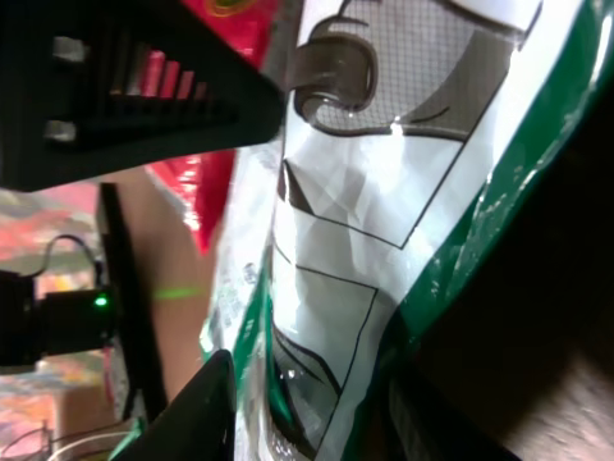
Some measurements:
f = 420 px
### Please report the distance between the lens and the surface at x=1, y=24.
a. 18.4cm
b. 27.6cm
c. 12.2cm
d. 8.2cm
d. 8.2cm

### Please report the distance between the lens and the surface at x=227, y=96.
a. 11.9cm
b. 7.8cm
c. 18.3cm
a. 11.9cm

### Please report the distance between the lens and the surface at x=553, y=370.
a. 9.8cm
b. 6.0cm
a. 9.8cm

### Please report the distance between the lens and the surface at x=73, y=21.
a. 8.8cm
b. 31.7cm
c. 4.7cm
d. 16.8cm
a. 8.8cm

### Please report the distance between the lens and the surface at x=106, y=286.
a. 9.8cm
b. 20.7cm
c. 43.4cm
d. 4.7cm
c. 43.4cm

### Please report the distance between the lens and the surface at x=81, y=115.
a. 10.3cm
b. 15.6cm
a. 10.3cm

